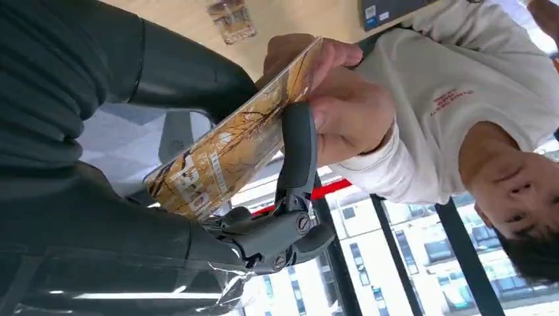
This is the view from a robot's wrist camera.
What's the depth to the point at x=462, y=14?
53.2 cm
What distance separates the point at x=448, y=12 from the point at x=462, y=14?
2.5 cm
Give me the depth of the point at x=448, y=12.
53.5 cm
